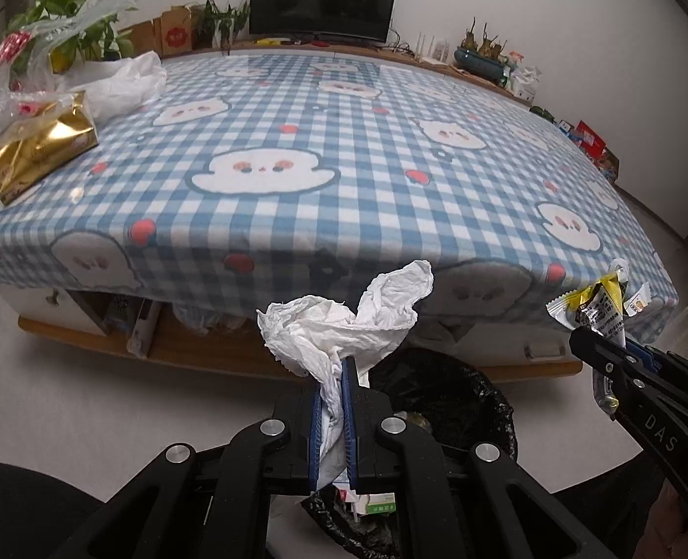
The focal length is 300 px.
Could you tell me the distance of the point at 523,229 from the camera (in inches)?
9.76

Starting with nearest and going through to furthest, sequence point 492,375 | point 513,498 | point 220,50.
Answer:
point 513,498 → point 492,375 → point 220,50

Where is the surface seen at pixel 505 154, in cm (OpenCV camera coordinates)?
(22.6, -17.6, 35.3)

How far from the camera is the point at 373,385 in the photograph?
0.387 meters

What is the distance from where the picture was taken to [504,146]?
0.374 m

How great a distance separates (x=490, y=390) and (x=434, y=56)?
1780 mm

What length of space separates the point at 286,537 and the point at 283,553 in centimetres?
3.7

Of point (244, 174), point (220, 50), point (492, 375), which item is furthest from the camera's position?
point (220, 50)

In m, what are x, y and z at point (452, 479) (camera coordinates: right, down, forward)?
(0.028, 0.049, 0.059)

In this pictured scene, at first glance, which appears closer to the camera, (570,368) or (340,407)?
(340,407)

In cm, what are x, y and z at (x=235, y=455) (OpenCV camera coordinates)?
(-2.5, 4.1, 5.9)

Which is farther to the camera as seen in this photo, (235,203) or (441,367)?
(441,367)

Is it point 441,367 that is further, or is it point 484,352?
point 484,352

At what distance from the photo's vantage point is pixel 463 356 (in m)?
0.439

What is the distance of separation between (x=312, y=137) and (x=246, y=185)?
102 millimetres

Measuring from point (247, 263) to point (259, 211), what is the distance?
3.8 centimetres

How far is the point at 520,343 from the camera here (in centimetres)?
41.7

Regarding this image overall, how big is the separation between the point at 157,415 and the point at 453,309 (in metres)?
0.590

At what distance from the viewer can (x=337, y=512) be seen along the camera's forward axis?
259 millimetres

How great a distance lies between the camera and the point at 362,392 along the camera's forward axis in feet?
0.294

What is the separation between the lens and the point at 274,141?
0.270m

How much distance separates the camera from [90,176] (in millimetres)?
217

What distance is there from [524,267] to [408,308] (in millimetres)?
152
